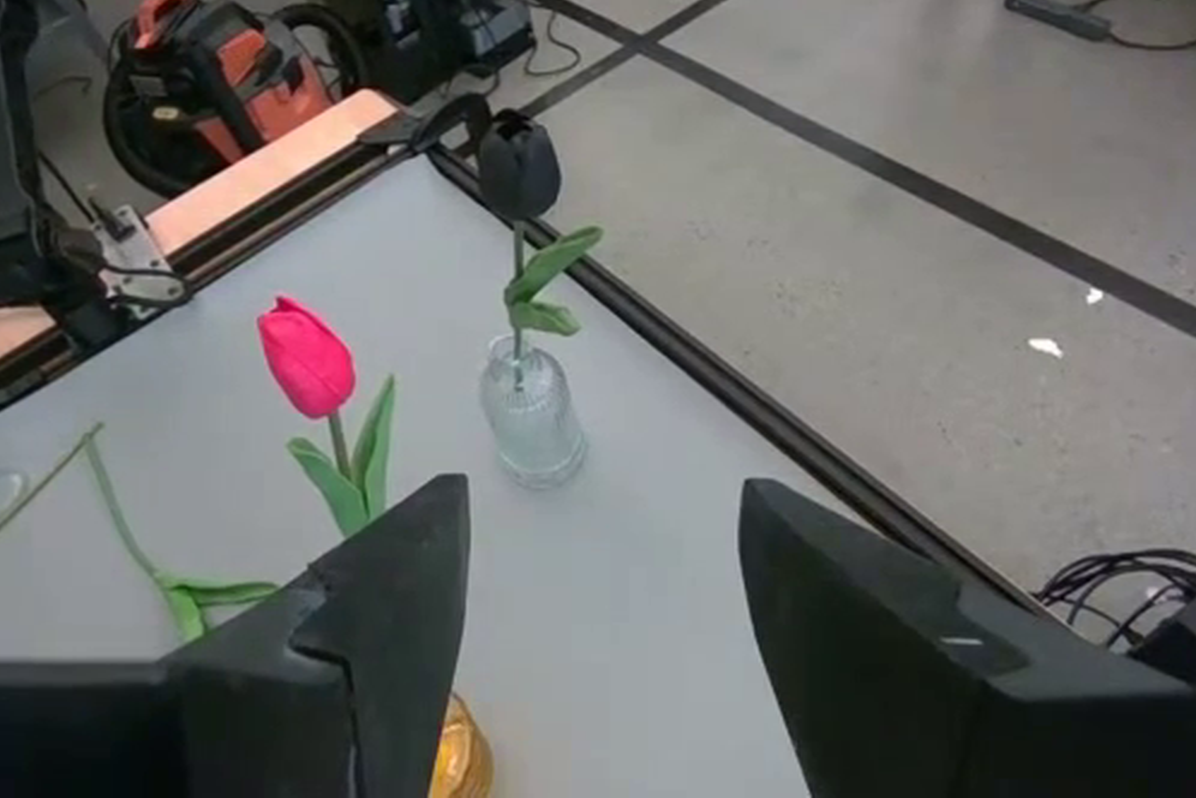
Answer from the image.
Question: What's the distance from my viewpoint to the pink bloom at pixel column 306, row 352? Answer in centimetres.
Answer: Roughly 27.4 cm.

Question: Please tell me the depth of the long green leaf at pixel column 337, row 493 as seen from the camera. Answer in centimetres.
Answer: Looks like 30.2 cm.

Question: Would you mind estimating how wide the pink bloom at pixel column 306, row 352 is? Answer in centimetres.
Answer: About 2.5 cm.

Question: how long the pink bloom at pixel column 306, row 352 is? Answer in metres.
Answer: It's about 0.044 m long.

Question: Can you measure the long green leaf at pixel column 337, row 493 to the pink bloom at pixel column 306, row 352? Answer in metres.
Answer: ~0.061 m

